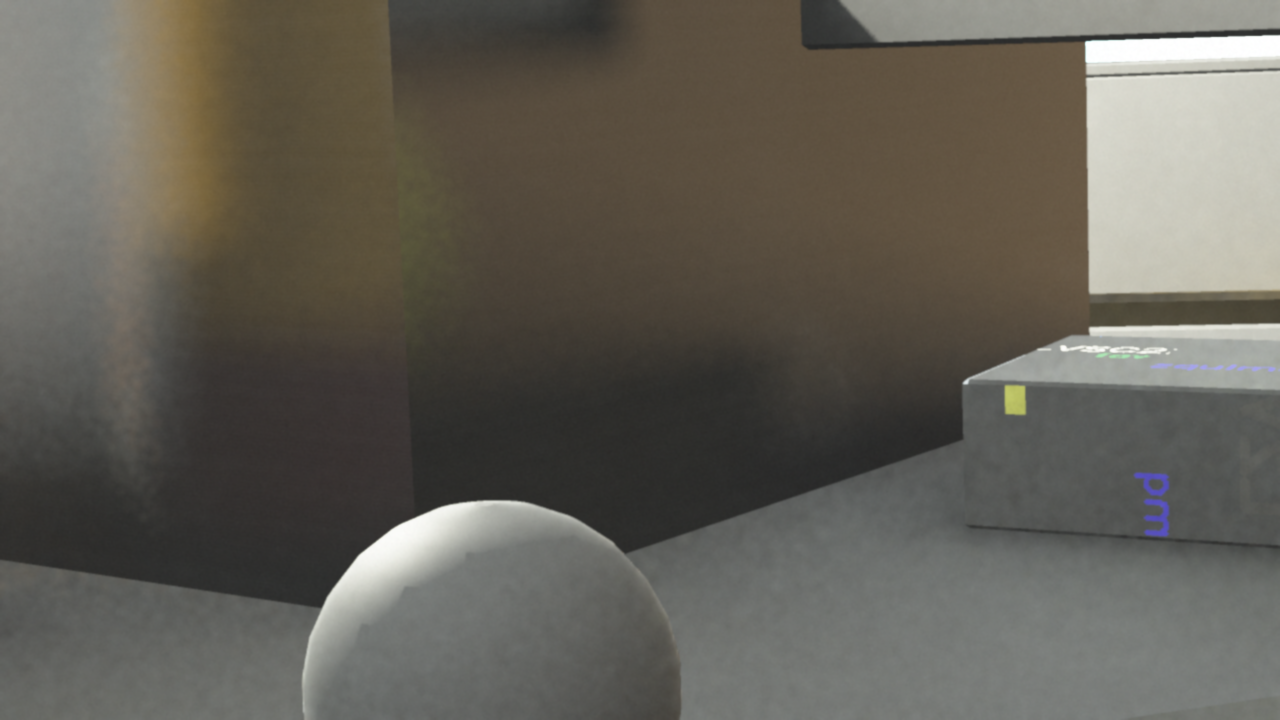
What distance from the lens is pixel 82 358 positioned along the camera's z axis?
0.422m

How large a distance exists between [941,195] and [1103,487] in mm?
115

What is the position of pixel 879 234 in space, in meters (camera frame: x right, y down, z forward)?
(0.052, -0.027, 0.498)

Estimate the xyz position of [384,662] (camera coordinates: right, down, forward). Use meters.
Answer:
(-0.027, 0.032, 0.243)

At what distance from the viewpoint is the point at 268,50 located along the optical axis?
38.4 cm

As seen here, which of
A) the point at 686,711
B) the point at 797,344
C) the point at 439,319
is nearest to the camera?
the point at 686,711

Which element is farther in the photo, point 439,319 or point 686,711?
point 439,319

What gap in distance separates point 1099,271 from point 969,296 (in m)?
0.920

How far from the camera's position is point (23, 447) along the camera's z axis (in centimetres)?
43.5

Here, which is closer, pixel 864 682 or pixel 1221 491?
pixel 864 682

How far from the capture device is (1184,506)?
1.370ft

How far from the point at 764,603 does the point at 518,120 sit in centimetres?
9.2

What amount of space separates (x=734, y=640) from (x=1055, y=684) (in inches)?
2.16

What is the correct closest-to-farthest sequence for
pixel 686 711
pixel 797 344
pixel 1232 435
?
pixel 686 711
pixel 1232 435
pixel 797 344

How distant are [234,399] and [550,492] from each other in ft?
0.189

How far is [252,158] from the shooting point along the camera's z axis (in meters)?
0.390

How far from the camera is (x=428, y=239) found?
0.378 meters

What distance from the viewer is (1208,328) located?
1321 millimetres

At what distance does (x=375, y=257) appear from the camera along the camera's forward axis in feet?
1.235

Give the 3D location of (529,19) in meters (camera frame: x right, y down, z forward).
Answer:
(-0.019, -0.059, 0.397)

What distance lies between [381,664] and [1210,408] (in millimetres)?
215

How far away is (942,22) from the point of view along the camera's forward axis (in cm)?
37.6
